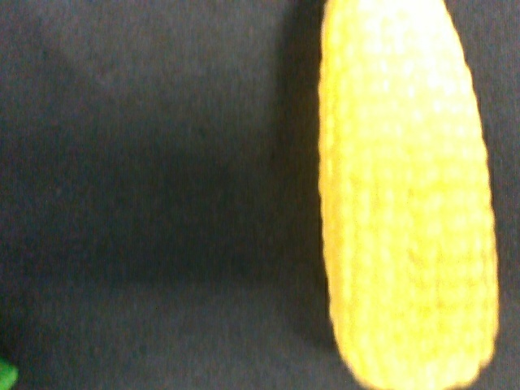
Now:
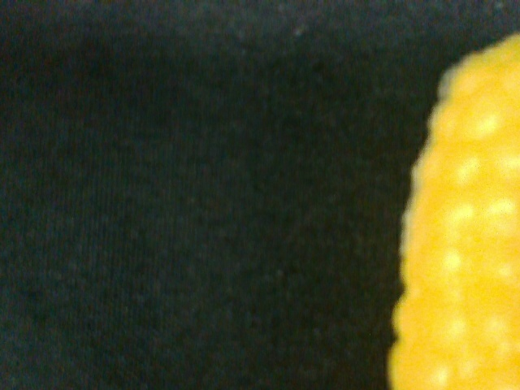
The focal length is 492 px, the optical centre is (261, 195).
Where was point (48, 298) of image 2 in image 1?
[168, 98]
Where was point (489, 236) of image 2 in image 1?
[346, 24]
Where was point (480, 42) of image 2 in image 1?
out of view
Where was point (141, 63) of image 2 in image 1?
out of view
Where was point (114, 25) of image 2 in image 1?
out of view
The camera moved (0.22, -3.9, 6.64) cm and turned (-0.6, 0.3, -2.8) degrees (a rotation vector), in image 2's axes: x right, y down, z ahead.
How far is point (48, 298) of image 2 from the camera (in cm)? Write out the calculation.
Same point in image 1: (168, 98)
Lens distortion: small
Without the rotation = (168, 98) rotated by (0.6, -0.3, 2.8) degrees = (170, 88)
Parallax in y = 88 − 298 = -210 px
Pixels from centre = 88 − 195 = -107 px
Depth = (focal length × move down − pixels from centre × move ahead) / parallax = (492 × (-3.9) − (-107) × 6.64) / (-210) = (-1918.8 − (-710.48)) / (-210) = -1208.32 / (-210) = 5.8 cm
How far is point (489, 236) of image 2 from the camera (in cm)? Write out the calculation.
Same point in image 1: (346, 24)
Lens distortion: small
Without the rotation = (346, 24) rotated by (0.6, -0.3, 2.8) degrees = (352, 23)
Parallax in y = 23 − 236 = -213 px
Pixels from centre = 23 − 195 = -172 px
Depth = (focal length × move down − pixels from centre × move ahead) / parallax = (492 × (-3.9) − (-172) × 6.64) / (-213) = (-1918.8 − (-1142.08)) / (-213) = -776.72 / (-213) = 3.6 cm
